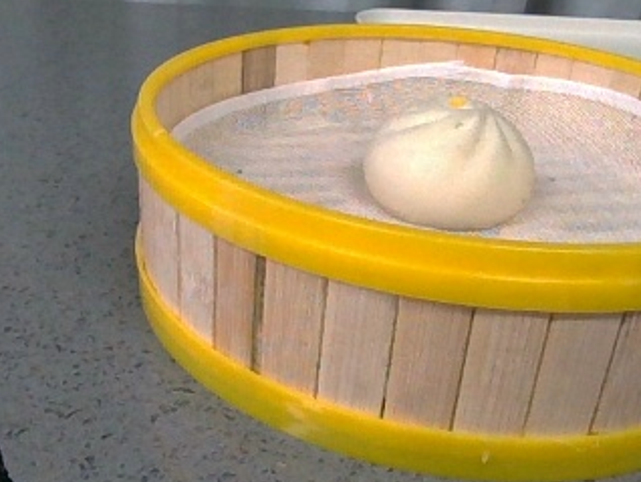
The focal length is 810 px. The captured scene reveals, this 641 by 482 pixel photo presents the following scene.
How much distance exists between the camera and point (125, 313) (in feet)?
0.863

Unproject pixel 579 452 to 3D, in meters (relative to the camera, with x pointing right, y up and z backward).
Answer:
(0.065, -0.053, -0.202)

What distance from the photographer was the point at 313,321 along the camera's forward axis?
19.6 cm

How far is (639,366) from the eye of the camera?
0.645ft

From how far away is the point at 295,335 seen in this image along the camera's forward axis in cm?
20.1

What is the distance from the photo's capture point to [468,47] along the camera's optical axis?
373mm

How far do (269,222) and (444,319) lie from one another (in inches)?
1.84

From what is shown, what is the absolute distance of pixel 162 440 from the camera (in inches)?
8.22

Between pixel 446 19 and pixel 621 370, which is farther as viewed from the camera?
pixel 446 19

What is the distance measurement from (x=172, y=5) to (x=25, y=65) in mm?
238

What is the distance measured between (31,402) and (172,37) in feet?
1.511

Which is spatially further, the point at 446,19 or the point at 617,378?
the point at 446,19

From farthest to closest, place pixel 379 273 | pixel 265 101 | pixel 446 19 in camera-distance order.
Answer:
pixel 446 19 > pixel 265 101 > pixel 379 273

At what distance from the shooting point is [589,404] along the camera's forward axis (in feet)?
0.649

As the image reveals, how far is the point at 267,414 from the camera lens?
21.4cm

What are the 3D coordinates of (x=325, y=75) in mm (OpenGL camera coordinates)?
(2, 73, -366)

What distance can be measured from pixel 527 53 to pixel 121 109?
219 mm

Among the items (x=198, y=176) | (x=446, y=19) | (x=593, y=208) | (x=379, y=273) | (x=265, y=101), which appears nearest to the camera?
(x=379, y=273)

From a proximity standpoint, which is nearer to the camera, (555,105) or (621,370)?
(621,370)

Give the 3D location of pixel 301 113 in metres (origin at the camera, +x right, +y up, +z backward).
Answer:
(-0.009, 0.055, -0.357)

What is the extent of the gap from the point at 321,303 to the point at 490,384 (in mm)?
44

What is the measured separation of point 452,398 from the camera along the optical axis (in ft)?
0.636

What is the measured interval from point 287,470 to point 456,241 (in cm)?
7.4
